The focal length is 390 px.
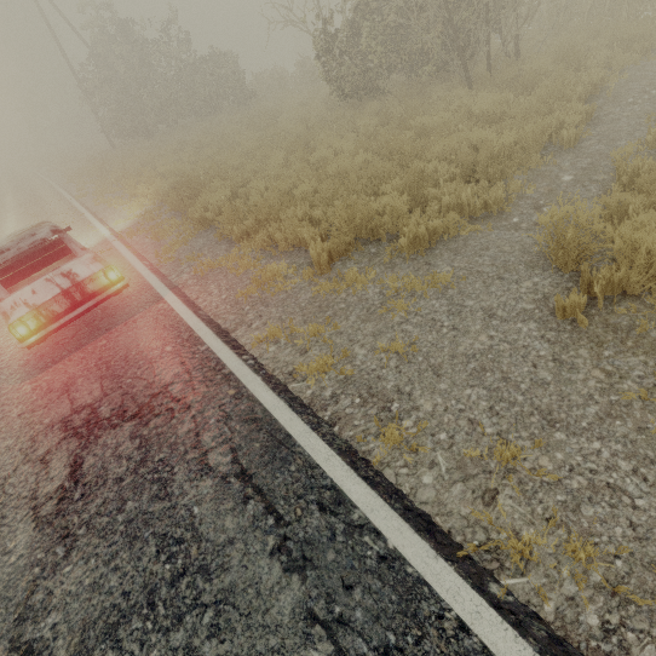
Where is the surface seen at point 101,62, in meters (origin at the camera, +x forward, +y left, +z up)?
(24.38, 14.42, 16.84)

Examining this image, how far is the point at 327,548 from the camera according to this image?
2651 mm

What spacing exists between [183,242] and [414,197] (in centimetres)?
526

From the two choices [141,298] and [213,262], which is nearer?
[141,298]

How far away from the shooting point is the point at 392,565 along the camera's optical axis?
247 centimetres

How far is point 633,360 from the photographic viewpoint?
3295mm

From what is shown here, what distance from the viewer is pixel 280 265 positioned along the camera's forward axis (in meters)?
6.31

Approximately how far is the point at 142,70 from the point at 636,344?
89.4ft

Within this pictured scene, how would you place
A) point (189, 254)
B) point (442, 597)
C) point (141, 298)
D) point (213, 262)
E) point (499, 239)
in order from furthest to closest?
point (189, 254)
point (213, 262)
point (141, 298)
point (499, 239)
point (442, 597)

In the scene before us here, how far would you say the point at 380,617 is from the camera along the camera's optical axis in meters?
2.27

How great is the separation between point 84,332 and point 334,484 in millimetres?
5297

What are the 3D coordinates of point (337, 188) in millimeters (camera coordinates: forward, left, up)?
(7748, -172, 2788)

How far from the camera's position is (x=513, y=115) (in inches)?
330

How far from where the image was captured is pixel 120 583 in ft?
9.22

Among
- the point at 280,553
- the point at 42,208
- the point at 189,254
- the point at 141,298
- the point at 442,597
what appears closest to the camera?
the point at 442,597

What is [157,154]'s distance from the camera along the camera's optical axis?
19.2m

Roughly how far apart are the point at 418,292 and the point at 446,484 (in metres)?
2.55

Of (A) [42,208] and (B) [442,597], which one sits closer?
(B) [442,597]

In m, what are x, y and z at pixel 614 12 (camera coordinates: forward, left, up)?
(13.04, -9.48, 10.45)

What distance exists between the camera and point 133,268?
8.07m

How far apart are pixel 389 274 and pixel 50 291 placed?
4884mm

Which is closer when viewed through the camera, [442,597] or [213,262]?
[442,597]

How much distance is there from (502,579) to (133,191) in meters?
16.0
